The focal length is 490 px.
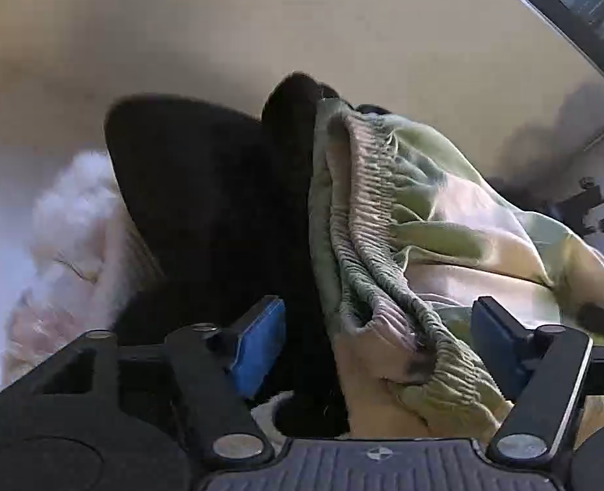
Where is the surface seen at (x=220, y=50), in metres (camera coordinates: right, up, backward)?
(-0.253, 0.557, -1.320)

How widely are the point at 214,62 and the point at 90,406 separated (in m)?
1.416

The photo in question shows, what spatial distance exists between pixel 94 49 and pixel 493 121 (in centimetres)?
136.5

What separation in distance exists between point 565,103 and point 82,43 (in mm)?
1659

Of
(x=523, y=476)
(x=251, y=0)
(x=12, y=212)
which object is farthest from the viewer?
(x=251, y=0)

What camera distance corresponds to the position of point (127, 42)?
1263 millimetres

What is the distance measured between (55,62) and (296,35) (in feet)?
2.493

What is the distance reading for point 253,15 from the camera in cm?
123.4

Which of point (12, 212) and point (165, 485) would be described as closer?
point (165, 485)

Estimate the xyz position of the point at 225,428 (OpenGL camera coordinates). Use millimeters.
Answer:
(-12, -28, -71)

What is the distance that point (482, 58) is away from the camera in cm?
138.7

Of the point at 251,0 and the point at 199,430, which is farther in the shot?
the point at 251,0

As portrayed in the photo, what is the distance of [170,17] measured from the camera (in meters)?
1.213

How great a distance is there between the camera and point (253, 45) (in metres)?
1.316

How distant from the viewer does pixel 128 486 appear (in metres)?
0.056

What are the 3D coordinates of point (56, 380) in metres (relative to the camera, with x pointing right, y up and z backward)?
(-0.047, -0.026, -0.082)

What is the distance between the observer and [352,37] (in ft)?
4.304

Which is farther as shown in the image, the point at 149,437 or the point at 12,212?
the point at 12,212

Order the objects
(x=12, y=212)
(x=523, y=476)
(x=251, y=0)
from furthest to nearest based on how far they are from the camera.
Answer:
(x=251, y=0), (x=12, y=212), (x=523, y=476)

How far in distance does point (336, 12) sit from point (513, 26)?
563 mm

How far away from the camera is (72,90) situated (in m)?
1.335

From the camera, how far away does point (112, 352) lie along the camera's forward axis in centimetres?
9.1

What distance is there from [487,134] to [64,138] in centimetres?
142.5
